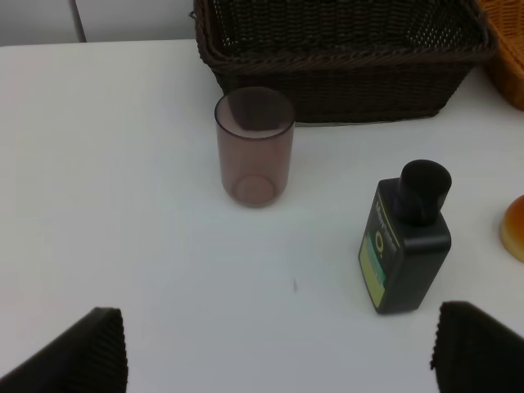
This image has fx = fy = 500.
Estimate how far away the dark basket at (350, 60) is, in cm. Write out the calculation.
Real size ≈ 26.8 cm
Edge pixels: (204, 61), (484, 61)
Size in the image = 484 - 204 = 280 px
Distance from the camera = focal length · real size / size in the image = 500 · 26.8 / 280 = 47.9 cm
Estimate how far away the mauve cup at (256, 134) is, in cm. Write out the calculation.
Real size ≈ 10.9 cm
Edge pixels: (252, 88), (263, 206)
Size in the image = √((263 - 252)² + (206 - 88)²) = 119 px
Distance from the camera = focal length · real size / size in the image = 500 · 10.9 / 119 = 45.8 cm
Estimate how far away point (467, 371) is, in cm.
10.5
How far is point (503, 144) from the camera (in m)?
0.542
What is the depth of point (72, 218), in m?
0.457
